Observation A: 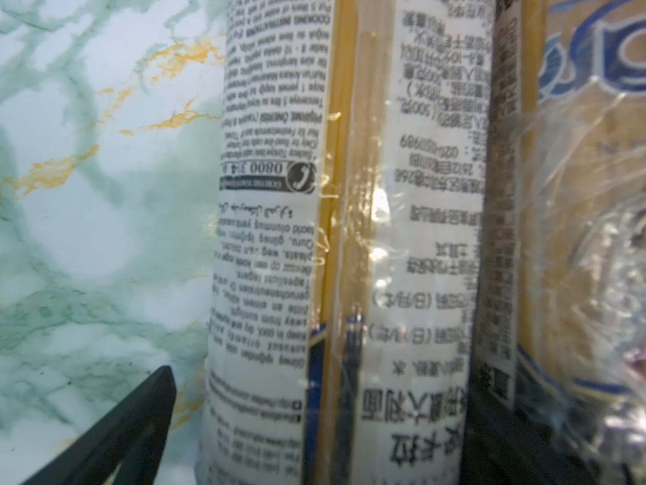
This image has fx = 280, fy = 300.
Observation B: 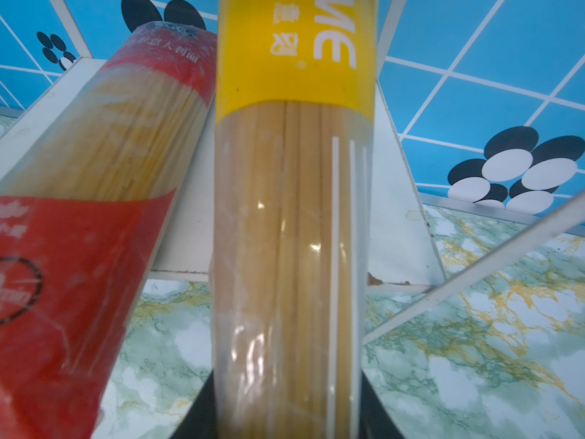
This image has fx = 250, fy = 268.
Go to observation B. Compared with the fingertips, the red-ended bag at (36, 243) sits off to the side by 8.3 cm to the left.
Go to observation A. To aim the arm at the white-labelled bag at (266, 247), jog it 0.9 cm to the left and 5.1 cm up.
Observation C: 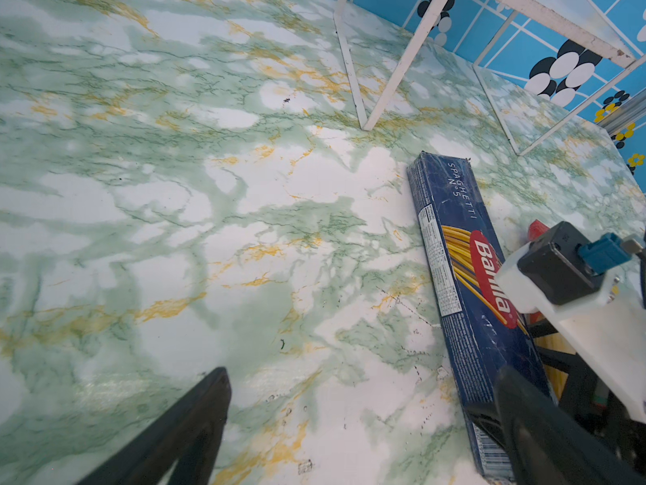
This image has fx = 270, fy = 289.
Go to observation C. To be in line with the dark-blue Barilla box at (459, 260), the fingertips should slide 9.1 cm to the right.
